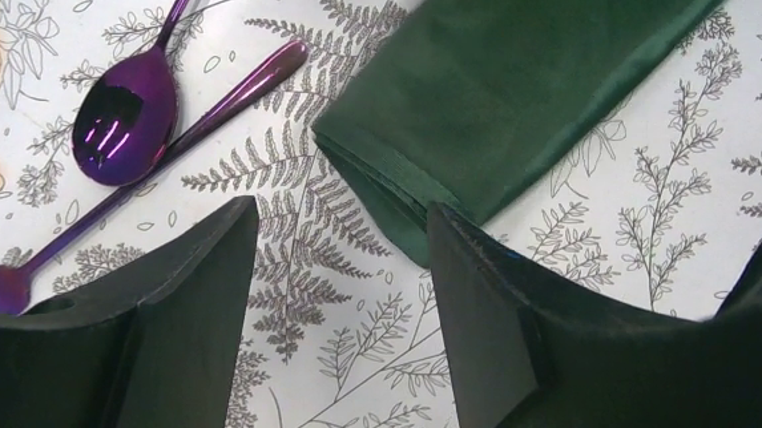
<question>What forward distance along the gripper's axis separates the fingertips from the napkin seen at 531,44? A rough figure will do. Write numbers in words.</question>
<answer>sixty-five millimetres</answer>
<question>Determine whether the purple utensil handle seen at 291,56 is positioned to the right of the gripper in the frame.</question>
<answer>no</answer>
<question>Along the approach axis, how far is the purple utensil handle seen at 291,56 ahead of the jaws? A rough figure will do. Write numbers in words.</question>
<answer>eighty-four millimetres</answer>
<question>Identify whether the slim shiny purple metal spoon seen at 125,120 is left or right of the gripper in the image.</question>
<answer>left</answer>
